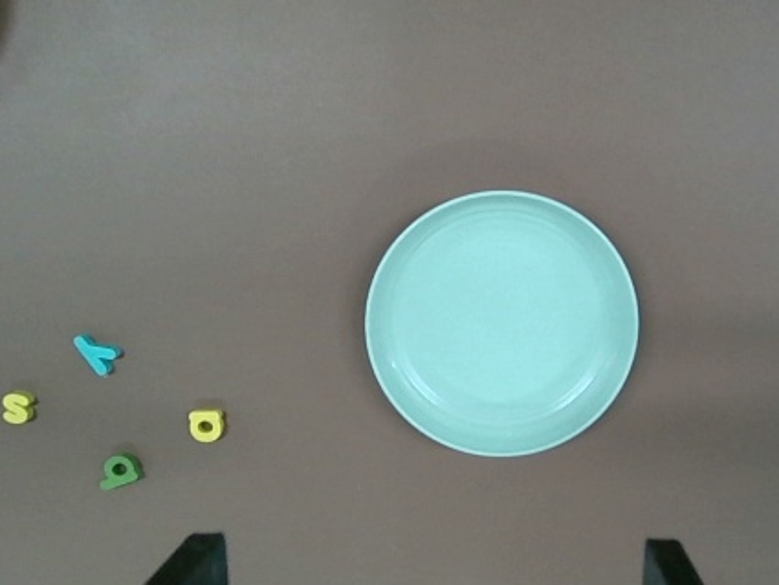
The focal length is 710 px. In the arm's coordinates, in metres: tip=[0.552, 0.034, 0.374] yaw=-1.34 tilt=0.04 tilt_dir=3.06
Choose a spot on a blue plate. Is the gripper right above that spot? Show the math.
Blue plate: at (503, 310)
Spot straight below the gripper: (475, 298)
Gap right in the picture: about 0.020 m
Gap up in the picture: about -0.010 m
Picture right, in the arm's axes = (cos(yaw), sin(yaw)) = (cos(-1.34), sin(-1.34)) = (0.229, -0.973)
Picture up, in the arm's axes = (-sin(yaw), cos(yaw)) = (0.973, 0.229)
Move = gap right * picture right + gap up * picture up = 0.020 * (0.229, -0.973) + (-0.010) * (0.973, 0.229) = (-0.005, -0.022) m
Target = tip + move = (0.552, 0.034) + (-0.005, -0.022) = (0.547, 0.012) m
Length of the move = sqrt((-0.005)^2 + (-0.022)^2) = 0.023 m
Lined up (within 0.02 m)? 0.023 >= 0.02, so no
